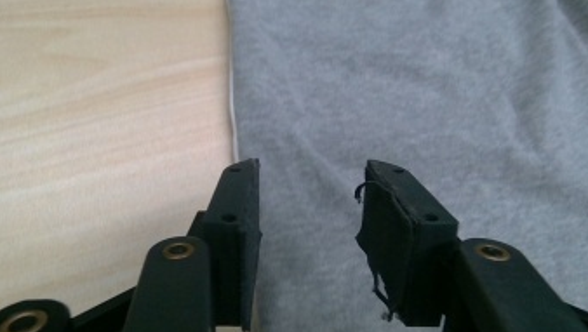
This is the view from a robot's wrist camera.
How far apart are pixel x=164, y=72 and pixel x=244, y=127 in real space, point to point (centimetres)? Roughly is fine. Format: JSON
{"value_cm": 4}
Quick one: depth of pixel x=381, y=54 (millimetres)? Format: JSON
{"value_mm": 196}
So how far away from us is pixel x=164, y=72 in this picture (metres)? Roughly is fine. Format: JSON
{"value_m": 0.16}
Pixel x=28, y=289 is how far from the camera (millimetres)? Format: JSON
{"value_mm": 115}
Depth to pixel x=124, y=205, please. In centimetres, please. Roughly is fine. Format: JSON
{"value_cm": 13}
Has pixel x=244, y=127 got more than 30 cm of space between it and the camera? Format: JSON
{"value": false}
